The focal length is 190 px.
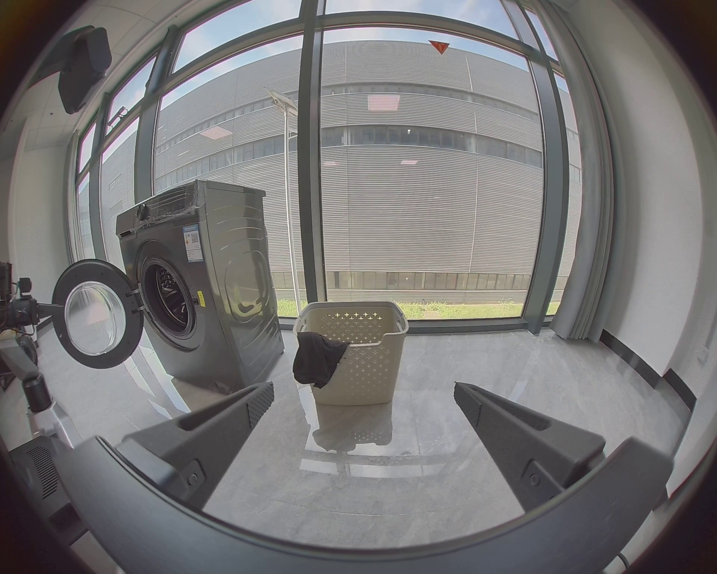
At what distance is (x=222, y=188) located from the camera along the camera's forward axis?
0.510m

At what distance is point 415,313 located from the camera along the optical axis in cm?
119.3

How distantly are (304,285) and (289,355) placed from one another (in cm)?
43.5

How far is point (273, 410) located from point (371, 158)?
126.1 centimetres

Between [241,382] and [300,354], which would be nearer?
[300,354]

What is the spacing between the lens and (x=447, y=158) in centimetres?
86.8

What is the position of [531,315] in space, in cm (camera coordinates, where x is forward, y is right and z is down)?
(106.9, 120.0, 20.1)

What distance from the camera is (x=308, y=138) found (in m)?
0.782

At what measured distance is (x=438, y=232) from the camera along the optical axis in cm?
101.4

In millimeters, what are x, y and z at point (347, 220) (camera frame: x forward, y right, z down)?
(1018, -65, -358)

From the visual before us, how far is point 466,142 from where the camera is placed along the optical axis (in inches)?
32.47

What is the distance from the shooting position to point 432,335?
1148mm

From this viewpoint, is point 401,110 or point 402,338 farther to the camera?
point 401,110

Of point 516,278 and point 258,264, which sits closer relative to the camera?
point 258,264

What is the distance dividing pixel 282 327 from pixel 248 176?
0.980 metres

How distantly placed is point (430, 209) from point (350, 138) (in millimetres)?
568

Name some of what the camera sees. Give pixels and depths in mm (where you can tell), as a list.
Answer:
- white wall (661,247)
- grey curtain (590,210)
- grey ribbed building (425,196): 949 mm

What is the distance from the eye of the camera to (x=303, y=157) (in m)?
0.816
